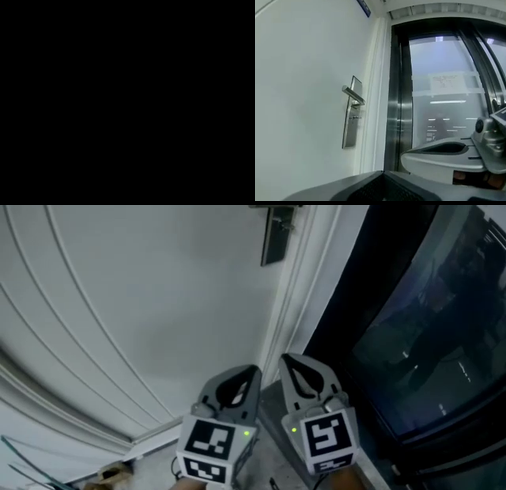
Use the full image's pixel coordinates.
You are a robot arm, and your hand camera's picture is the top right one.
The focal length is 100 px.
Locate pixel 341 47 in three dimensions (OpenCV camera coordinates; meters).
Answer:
(-0.168, -0.237, 0.400)

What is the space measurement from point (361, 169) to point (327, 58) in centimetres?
48.3

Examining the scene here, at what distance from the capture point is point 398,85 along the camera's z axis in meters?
0.81

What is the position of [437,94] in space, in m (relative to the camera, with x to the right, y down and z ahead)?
(0.467, -0.064, 0.736)

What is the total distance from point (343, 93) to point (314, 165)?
28.5 cm

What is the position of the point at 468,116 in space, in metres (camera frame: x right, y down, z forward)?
(0.674, 0.085, 0.573)

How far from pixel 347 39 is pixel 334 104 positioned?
0.33 metres

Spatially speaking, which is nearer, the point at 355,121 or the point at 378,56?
the point at 355,121

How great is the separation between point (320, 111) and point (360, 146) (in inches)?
9.23

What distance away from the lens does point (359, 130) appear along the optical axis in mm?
422

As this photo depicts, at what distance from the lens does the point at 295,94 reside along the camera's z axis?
21.8 centimetres

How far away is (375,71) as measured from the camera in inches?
23.21

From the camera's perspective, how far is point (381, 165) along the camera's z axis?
53.9 cm

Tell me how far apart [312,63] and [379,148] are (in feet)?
1.78

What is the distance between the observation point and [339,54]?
1.276ft

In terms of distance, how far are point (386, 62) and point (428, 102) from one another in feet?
1.58

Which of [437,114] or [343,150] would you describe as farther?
[437,114]

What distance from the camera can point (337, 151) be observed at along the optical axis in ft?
1.00

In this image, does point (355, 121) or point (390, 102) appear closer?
point (355, 121)

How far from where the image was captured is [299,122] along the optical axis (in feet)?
0.70

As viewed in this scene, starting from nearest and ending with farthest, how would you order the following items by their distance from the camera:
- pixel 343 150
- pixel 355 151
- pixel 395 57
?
pixel 343 150
pixel 355 151
pixel 395 57

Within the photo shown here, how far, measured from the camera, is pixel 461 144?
90mm

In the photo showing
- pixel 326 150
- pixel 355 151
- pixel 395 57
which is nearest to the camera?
pixel 326 150
